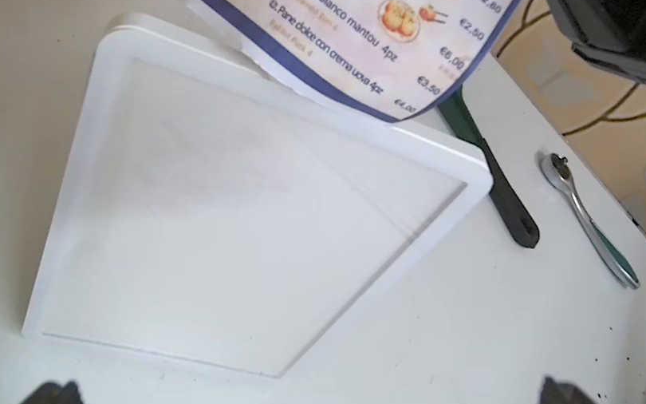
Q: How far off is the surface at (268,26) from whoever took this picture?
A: 18.2 centimeters
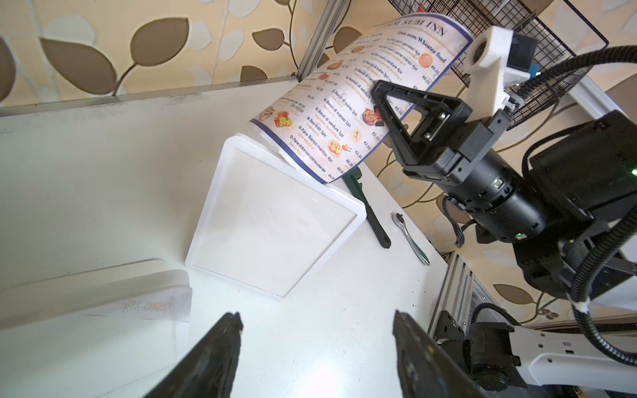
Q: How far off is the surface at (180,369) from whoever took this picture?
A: 6.4 centimeters
